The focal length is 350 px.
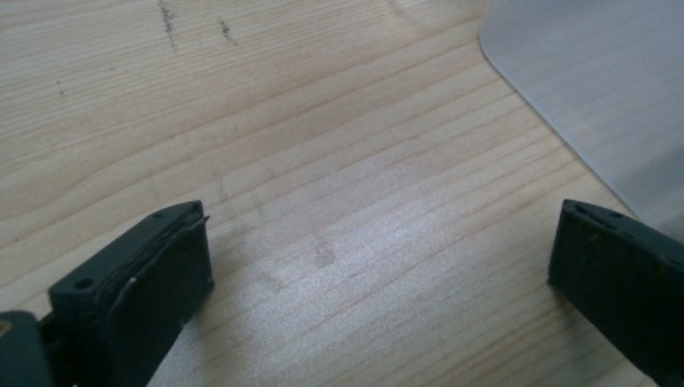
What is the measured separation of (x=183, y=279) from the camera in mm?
74

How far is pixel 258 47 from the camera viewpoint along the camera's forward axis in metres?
0.14

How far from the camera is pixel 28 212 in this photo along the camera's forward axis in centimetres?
10.8

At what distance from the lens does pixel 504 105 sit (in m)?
0.12

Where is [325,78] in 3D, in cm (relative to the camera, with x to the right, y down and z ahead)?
(-0.6, -4.3, 13.0)

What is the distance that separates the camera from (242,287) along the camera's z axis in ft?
0.32

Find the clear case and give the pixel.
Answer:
(597, 89)

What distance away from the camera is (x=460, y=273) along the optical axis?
100 mm

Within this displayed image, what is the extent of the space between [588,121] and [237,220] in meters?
0.12

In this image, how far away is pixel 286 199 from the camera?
10.9cm

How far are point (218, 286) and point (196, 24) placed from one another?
10.8 centimetres

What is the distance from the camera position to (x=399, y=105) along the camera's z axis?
125mm

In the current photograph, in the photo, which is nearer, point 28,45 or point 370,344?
point 370,344

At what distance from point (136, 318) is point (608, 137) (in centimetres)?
14.4

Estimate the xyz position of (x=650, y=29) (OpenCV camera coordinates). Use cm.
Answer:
(12.3, -6.6, 13.9)

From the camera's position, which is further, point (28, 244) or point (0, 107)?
point (0, 107)

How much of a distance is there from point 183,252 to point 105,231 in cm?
4.9
